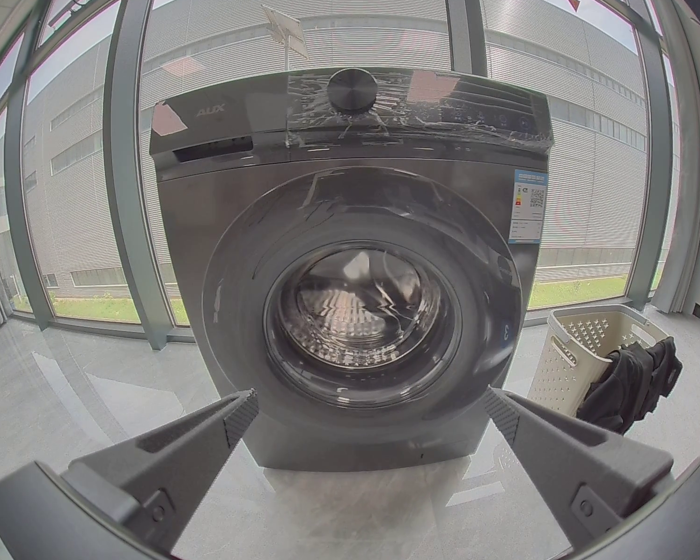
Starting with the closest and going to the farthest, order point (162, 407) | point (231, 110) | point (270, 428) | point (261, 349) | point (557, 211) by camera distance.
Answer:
point (231, 110) < point (261, 349) < point (270, 428) < point (162, 407) < point (557, 211)

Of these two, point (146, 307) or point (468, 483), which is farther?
point (146, 307)

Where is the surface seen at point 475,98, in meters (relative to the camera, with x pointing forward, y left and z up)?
(0.241, -0.159, 0.235)

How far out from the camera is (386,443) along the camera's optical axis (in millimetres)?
486

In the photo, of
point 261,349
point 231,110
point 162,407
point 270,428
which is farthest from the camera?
point 162,407

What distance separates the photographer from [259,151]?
0.889 ft

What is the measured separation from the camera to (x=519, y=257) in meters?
0.33

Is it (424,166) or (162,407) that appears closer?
(424,166)

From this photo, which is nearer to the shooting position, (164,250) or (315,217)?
(315,217)

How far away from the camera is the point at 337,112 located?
0.819 feet

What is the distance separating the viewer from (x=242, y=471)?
54.5 centimetres

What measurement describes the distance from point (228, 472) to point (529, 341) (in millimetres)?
1300

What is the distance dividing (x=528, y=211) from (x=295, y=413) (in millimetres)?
524

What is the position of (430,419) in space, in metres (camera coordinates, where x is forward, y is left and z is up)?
(0.406, -0.147, -0.264)

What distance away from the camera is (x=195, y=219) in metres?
0.31

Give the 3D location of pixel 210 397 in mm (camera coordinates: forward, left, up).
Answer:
(800, 530, -444)

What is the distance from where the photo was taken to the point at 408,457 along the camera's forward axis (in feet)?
1.68

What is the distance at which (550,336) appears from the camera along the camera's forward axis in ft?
1.80

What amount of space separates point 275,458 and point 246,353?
0.37 m

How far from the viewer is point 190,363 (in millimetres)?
976

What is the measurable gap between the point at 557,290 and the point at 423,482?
1.23 m

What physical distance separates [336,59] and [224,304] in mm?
964

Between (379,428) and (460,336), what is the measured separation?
254 millimetres
